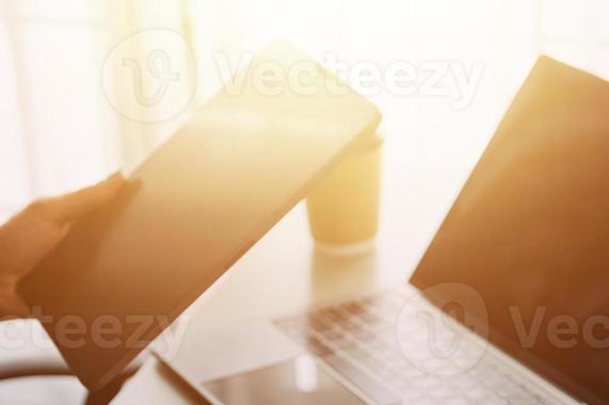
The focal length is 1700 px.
What size is the tablet at (192, 209) along its longest edge? Answer in a sentence. The longest visible dimension of the tablet at (192, 209) is 24.3 centimeters.
What's the end-to-end length of the paper coffee cup at (348, 201)? Answer in a sentence. At full length, the paper coffee cup at (348, 201) measures close to 9.7 centimeters.
Which is further into the scene, the paper coffee cup at (348, 201) or the tablet at (192, 209)? Answer in a sentence. Measured from the camera, the farther of the paper coffee cup at (348, 201) and the tablet at (192, 209) is the paper coffee cup.
